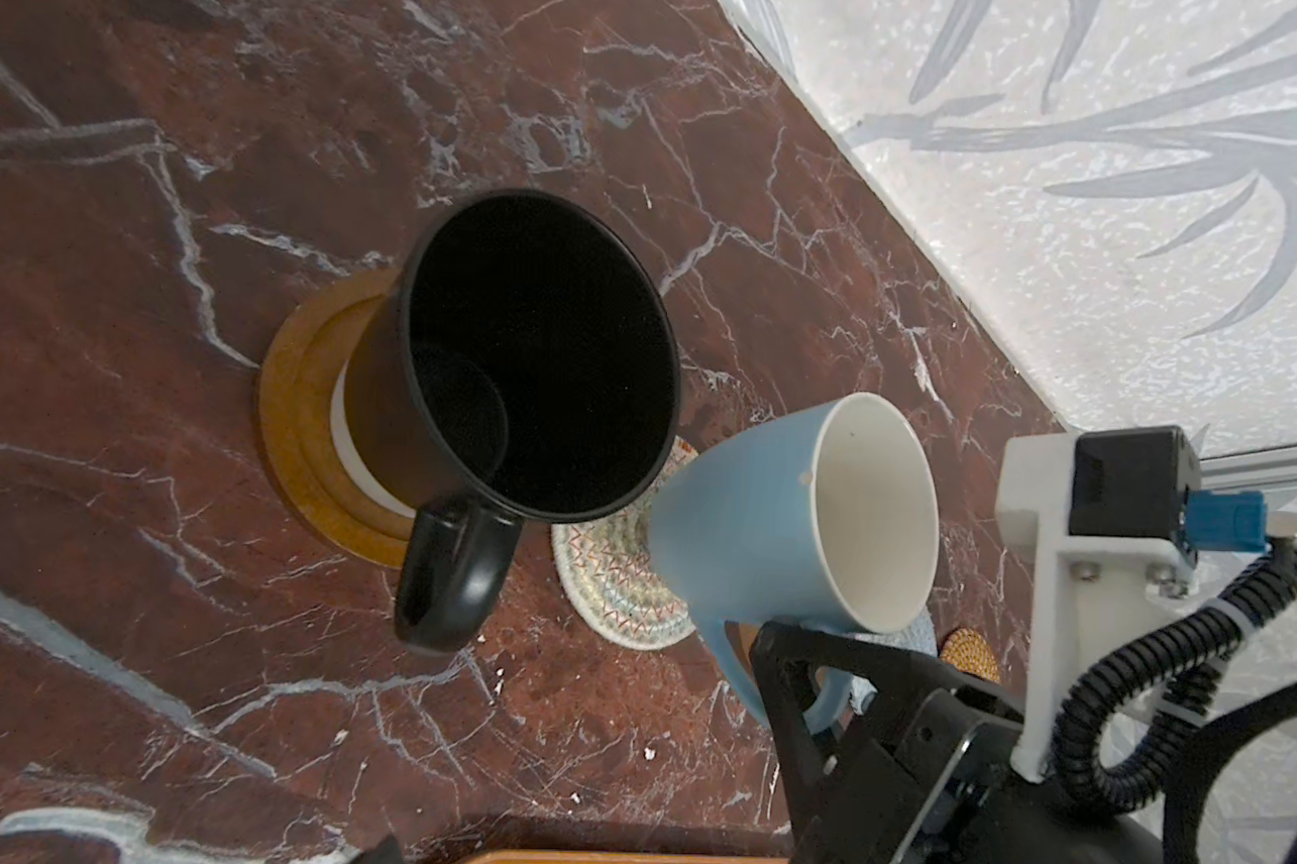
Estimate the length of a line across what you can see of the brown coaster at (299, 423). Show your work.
Actual span: about 8.7 cm
Edges: (321, 290), (341, 550)
Span in the image = sqrt((341 - 321)^2 + (550 - 290)^2) = 261 px
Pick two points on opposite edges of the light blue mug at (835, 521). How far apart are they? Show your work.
Actual span: about 11.3 cm
Edges: (689, 613), (927, 464)
Span in the image = sqrt((927 - 689)^2 + (613 - 464)^2) = 281 px
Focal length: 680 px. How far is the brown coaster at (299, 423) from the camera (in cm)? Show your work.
Distance from the camera = focal length * actual span / span in the image = 680 * 8.7 / 261 = 22.7 cm
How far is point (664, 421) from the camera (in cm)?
22.0
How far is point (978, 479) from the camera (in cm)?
60.1
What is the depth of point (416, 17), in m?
0.289
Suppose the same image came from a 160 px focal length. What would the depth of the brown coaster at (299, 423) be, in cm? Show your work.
Distance from the camera = focal length * actual span / span in the image = 160 * 8.7 / 261 = 5.3 cm
